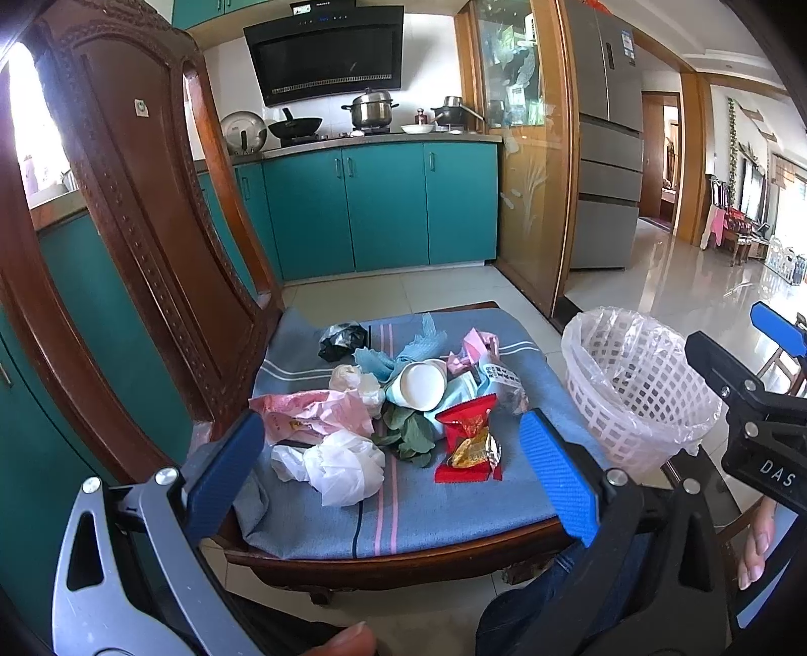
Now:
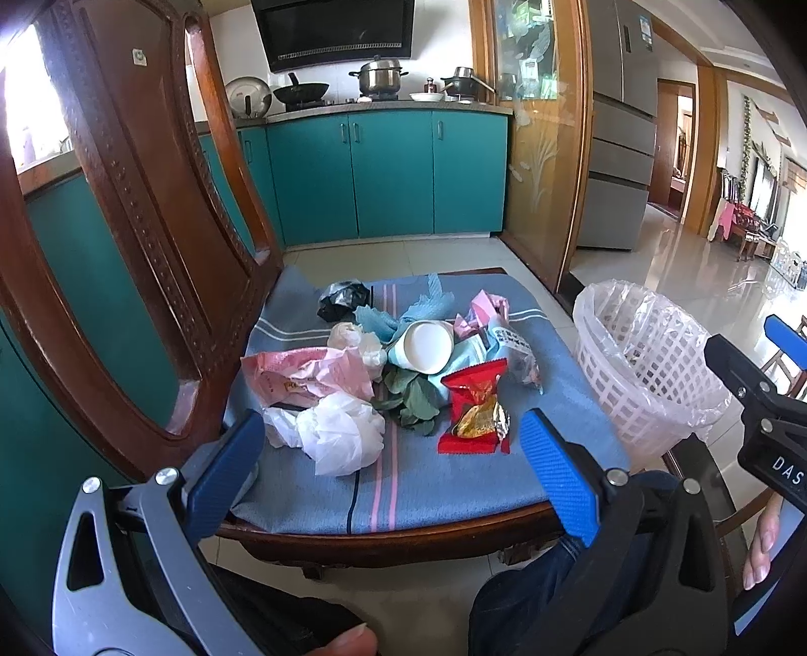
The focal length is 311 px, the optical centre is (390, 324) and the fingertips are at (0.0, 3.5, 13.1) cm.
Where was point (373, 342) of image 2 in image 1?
[372, 382]
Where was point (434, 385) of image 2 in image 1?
[429, 421]
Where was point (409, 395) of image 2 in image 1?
[407, 430]
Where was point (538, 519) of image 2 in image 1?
[532, 539]
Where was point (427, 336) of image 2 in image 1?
[421, 376]
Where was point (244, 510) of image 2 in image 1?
[257, 539]
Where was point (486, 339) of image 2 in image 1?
[477, 375]
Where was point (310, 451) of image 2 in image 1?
[317, 484]
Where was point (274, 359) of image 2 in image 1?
[281, 401]
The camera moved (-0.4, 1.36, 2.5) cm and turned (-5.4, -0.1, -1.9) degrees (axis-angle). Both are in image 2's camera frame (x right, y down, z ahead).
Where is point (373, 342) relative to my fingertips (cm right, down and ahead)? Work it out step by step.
Match in image 1: (372, 382)
Lens distortion: small
Corrected for the turn = (372, 382) rotated by (5.4, 0.1, 1.9) degrees = (371, 351)
Disparity in y = 351 − 342 = 9 px, too small to triangulate
Depth ≈ 32.9 cm
Right of the camera = (x − centre x) × depth / focal length = (373 − 390) × 32.9 / 311 = -1.8 cm
Down from the camera = (y − centre y) × depth / focal length = (342 − 324) × 32.9 / 311 = 1.9 cm
Offset = (right, down, depth) − fingertips = (-1.8, 1.9, 32.9) − (0.0, 3.5, 13.1) = (-1.8, -1.6, 19.8) cm
If I closed now, would that point be between the fingertips? no
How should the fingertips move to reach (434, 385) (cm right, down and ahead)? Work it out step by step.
Match in image 1: (429, 421)
Lens distortion: small
Corrected for the turn = (429, 421) rotated by (5.4, 0.1, 1.9) degrees = (426, 391)
Disparity in x = 426 − 434 = -8 px, too small to triangulate
Depth ≈ 30.3 cm
Right of the camera ≈ 4.4 cm
Down from the camera ≈ 6.1 cm
Offset = (right, down, depth) − fingertips = (4.4, 6.1, 30.3) − (0.0, 3.5, 13.1) = (4.4, 2.6, 17.2) cm
If I closed now, would that point be between the fingertips? no
